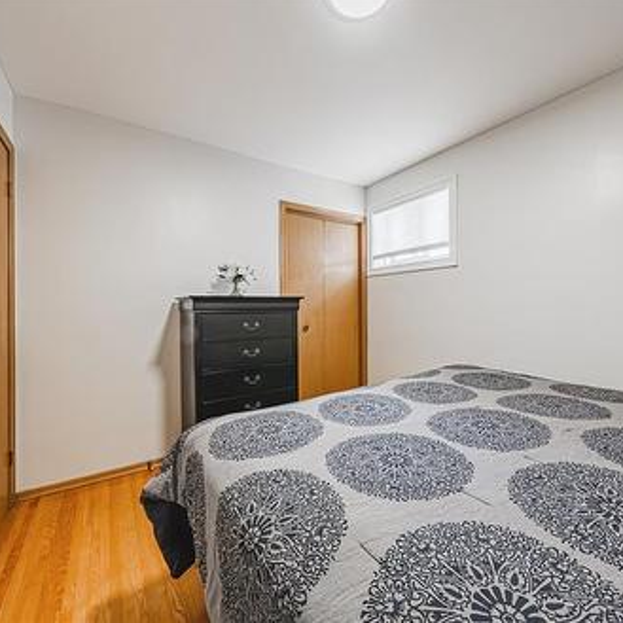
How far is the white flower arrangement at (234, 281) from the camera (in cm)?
267.0
